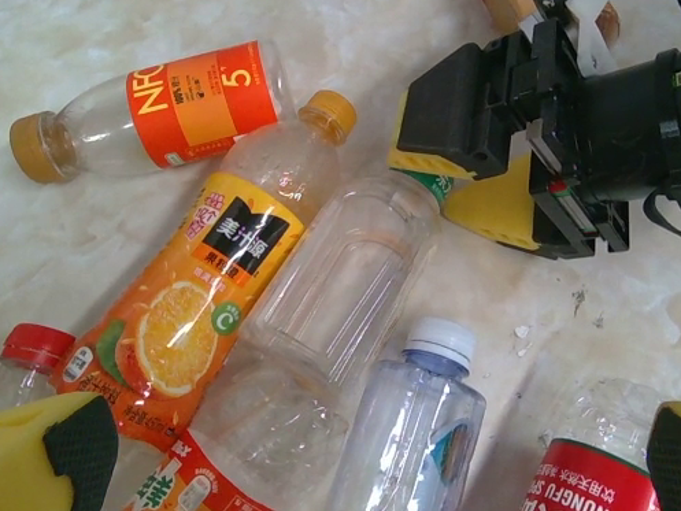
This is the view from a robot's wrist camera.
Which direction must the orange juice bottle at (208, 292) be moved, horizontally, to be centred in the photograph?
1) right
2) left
1)
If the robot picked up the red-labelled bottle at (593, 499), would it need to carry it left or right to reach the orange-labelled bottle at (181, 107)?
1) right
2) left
2)
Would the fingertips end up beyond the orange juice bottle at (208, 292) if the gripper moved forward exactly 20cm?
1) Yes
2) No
1)
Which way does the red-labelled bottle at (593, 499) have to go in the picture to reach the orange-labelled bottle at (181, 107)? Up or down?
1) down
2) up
2)
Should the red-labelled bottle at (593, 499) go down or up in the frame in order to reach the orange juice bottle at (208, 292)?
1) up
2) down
1)
